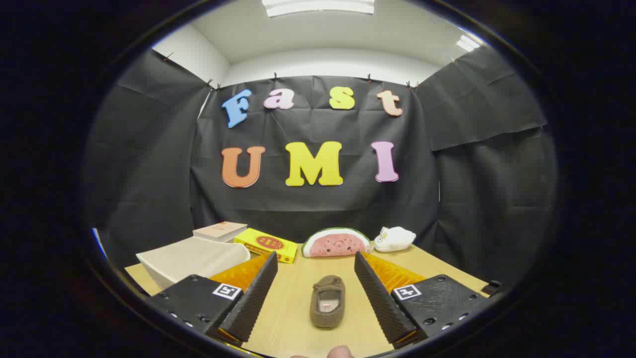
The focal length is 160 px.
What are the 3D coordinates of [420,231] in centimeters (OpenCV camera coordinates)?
(69.0, 40.3, 92.2)

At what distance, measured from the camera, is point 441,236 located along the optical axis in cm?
83.0

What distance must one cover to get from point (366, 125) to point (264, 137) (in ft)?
2.321

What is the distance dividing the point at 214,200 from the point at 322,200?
74.1 centimetres

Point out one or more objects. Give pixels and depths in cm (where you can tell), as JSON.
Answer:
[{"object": "small white soft toy", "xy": [394, 238], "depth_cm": 61.6}, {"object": "yellow carton", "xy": [266, 244], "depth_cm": 59.0}, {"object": "pale storage box", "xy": [191, 258]}, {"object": "watermelon-slice plush", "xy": [335, 242], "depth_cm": 62.2}, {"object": "brown shoe", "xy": [328, 301]}, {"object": "wooden desk", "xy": [288, 318]}]

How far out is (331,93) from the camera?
3.404 ft

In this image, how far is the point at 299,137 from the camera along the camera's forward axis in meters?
1.004

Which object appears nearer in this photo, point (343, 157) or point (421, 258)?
point (421, 258)

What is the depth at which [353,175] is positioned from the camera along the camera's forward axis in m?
0.988

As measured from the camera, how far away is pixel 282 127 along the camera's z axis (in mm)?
1010

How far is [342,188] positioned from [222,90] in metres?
1.474

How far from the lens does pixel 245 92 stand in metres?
1.018

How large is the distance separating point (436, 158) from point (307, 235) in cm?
111.3

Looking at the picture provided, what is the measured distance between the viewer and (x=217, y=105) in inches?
39.17

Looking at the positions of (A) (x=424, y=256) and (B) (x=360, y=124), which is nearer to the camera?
(A) (x=424, y=256)

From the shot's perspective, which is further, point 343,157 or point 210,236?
point 343,157

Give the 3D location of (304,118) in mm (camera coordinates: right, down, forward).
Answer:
(-125, -493, 1014)

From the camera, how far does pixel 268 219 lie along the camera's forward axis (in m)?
0.933
